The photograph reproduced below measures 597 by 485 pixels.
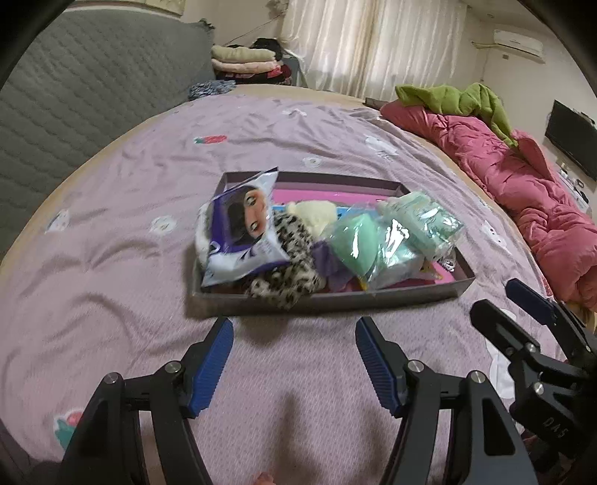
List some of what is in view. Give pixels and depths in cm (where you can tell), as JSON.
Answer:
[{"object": "pink duvet", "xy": [522, 187]}, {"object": "cream plush", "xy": [313, 216], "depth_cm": 23.3}, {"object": "TV", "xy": [575, 138]}, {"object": "green cloth", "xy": [455, 101], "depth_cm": 66.8}]

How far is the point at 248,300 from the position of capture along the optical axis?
6.76 inches

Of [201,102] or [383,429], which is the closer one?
[383,429]

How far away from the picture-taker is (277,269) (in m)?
0.169

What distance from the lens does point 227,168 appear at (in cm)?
37.0

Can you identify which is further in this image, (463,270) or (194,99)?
(194,99)

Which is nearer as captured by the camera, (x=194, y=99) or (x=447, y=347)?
(x=447, y=347)

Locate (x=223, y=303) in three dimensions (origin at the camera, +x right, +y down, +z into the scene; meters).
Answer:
(-0.057, 0.034, 0.172)

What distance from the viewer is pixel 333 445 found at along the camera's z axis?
131 mm

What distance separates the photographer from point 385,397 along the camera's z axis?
0.230 ft

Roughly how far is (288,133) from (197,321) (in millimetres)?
490

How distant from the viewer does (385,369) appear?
75mm

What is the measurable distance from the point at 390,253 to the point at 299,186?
0.663ft

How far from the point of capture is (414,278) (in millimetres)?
227

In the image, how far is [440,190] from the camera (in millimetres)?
426

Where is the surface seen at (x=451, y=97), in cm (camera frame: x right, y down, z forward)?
(72.5, -76.2, 67.1)

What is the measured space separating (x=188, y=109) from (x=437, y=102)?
40.69 inches

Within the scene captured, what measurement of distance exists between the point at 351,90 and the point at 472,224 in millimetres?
2624
